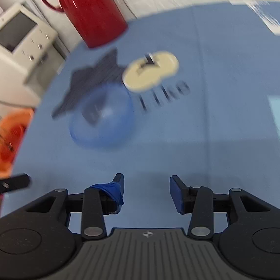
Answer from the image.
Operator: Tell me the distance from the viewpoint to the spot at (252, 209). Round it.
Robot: 7cm
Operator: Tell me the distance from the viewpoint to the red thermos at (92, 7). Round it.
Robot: 37cm
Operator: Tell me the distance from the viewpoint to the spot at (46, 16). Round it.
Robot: 49cm
